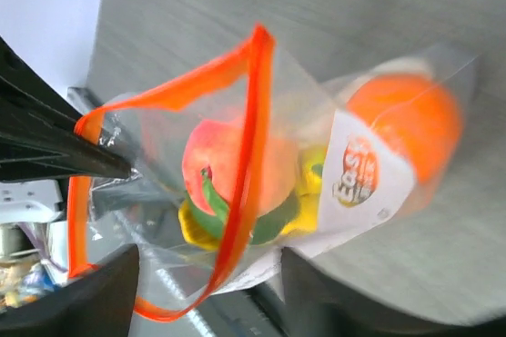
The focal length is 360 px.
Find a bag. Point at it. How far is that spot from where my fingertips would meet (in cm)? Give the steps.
Where the fingertips would meet: pixel (209, 250), depth: about 14.9 cm
Bag: pixel (258, 158), depth: about 10.7 cm
Ahead = object depth - fingertip depth = 10.7 - 14.9 = -4.2 cm
Right of the fingertips: about 1.5 cm
Down from the fingertips: about -3.3 cm
Total distance = sqrt(ahead^2 + right^2 + down^2) = sqrt((-4.2)^2 + 1.5^2 + (-3.3)^2) = 5.5 cm
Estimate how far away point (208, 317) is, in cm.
53.2
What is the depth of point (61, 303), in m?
0.08
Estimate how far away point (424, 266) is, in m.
0.30
